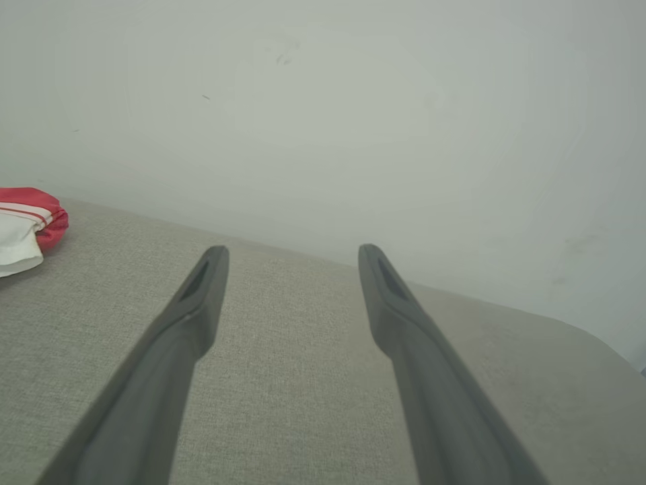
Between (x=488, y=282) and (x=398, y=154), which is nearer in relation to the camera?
(x=398, y=154)

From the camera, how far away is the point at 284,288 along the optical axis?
0.398 m

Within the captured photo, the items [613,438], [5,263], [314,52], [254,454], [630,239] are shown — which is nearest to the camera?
[254,454]

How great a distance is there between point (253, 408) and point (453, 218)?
1.858ft

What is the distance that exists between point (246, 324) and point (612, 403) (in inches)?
18.77

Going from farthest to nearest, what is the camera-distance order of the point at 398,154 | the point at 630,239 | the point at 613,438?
the point at 630,239 → the point at 398,154 → the point at 613,438

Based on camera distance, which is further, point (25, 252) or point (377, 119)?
point (377, 119)

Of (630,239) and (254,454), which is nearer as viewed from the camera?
(254,454)

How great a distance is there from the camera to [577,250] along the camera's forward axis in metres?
0.760

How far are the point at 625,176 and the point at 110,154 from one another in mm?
1010

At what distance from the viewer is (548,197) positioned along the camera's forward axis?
2.257 ft

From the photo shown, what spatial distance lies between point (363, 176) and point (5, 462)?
1.884 ft

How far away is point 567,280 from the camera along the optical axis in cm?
79.9

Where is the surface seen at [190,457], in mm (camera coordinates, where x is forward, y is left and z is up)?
(209, 85, -139)

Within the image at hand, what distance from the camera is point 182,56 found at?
0.497 m

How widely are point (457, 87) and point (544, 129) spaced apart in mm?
198

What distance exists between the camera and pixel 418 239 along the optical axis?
2.289ft

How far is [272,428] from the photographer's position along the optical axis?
0.244m

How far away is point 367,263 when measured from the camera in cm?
9.6

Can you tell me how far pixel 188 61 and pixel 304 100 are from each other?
0.636 feet

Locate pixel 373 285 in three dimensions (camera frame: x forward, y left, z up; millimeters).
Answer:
(89, -13, -11)

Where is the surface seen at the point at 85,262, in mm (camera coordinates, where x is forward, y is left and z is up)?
(322, 242, -20)

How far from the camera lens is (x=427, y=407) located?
2.45 inches
